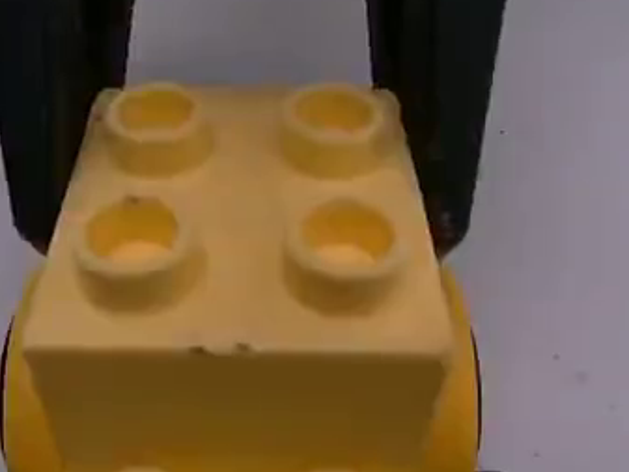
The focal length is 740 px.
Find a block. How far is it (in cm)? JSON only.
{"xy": [241, 213], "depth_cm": 6.7}
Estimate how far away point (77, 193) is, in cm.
7.0
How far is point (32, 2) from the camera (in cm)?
6.8
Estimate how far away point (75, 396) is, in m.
0.062
